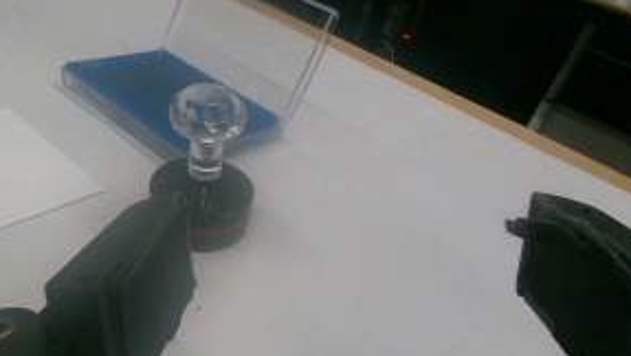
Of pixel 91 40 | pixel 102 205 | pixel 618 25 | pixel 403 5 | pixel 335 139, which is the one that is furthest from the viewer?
pixel 403 5

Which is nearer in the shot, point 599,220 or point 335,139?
point 599,220

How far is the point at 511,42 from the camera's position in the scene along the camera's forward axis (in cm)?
174.7

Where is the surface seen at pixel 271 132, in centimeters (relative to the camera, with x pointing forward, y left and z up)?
(34.1, 3.1, 3.1)

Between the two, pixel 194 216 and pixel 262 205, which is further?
pixel 262 205

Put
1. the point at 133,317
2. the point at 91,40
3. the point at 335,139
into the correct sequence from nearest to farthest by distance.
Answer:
the point at 133,317 → the point at 335,139 → the point at 91,40

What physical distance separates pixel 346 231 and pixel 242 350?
104mm

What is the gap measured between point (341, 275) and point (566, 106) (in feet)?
5.378

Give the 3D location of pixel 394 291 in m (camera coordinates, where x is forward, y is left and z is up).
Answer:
(0.246, -0.041, -0.059)

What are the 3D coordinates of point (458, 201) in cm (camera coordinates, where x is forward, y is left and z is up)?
(33.9, -10.2, -1.7)

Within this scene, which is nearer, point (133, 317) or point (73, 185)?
point (133, 317)

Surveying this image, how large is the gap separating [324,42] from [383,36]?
1.807 meters

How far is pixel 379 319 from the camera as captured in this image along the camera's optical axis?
0.227 meters

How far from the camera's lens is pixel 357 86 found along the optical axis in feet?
1.570

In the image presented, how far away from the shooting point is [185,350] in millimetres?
189

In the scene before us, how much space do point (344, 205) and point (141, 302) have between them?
0.232 metres

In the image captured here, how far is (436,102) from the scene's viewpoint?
1.627ft

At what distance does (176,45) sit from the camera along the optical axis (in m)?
0.400

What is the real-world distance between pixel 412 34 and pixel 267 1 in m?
1.881

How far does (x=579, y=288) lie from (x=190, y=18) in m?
0.375

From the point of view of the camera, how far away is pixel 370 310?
0.756 ft

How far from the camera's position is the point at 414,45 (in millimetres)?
2129

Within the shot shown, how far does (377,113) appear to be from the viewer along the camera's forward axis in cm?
43.5
